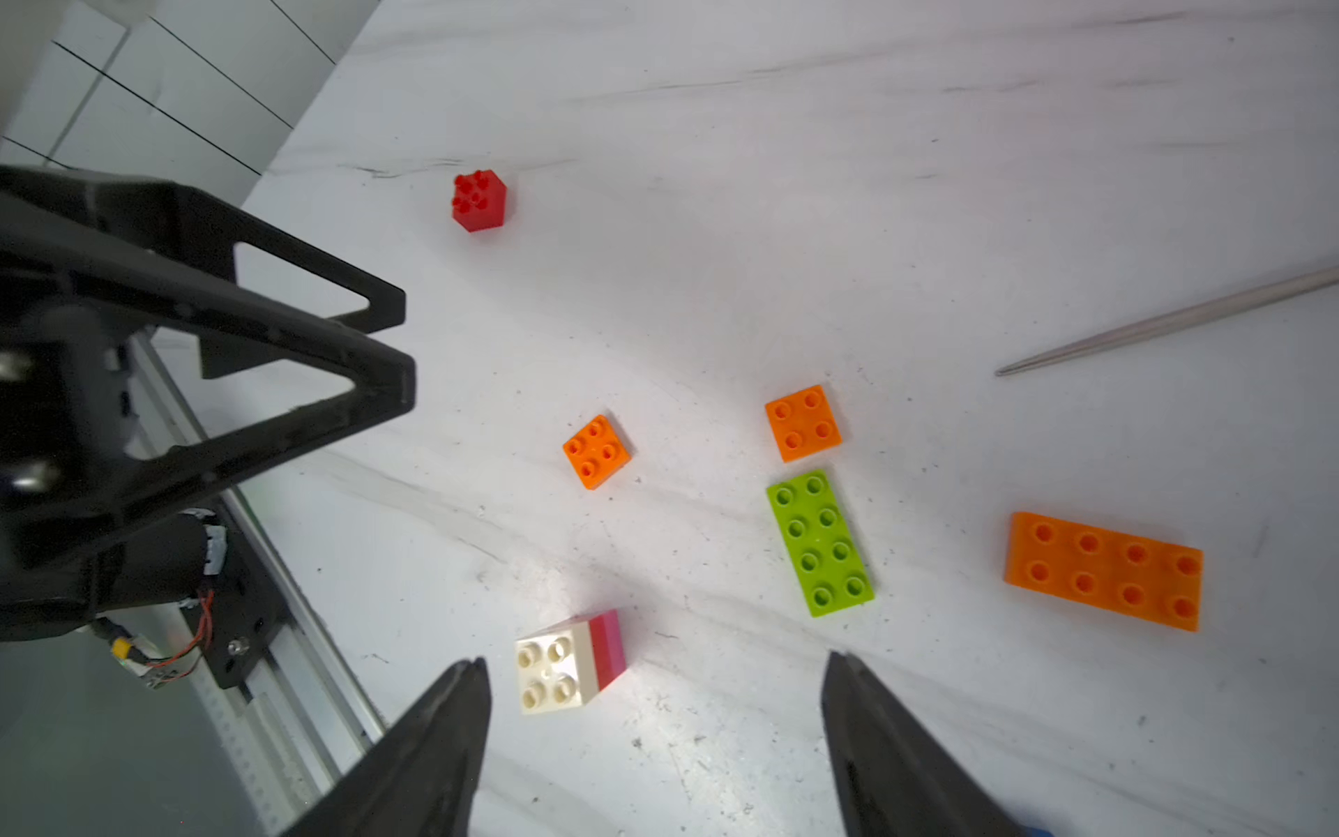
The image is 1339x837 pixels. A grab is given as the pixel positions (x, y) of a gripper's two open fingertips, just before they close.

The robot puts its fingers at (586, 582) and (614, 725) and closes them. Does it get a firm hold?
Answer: Yes

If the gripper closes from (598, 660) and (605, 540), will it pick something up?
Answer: No

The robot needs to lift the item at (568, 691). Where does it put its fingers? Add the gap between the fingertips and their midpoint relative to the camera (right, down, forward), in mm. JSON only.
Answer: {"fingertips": [[562, 601], [587, 718]], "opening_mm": 53, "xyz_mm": [-40, 115, 240]}

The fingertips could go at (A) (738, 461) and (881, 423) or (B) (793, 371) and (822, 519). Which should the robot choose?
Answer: A

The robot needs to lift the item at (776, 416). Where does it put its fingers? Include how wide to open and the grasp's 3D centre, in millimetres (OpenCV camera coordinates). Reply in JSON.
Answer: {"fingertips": [[755, 442], [852, 409]], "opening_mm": 54, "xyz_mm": [83, 4, 258]}

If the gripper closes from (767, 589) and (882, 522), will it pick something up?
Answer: Yes

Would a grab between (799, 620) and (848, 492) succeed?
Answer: No

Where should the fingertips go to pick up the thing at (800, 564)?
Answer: [[768, 558], [869, 523]]

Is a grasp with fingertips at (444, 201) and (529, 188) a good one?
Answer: Yes

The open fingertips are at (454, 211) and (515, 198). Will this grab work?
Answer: Yes

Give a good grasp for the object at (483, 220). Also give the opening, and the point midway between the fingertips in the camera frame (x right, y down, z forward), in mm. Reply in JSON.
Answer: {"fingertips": [[475, 243], [496, 167]], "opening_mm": 60, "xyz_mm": [-125, -150, 354]}

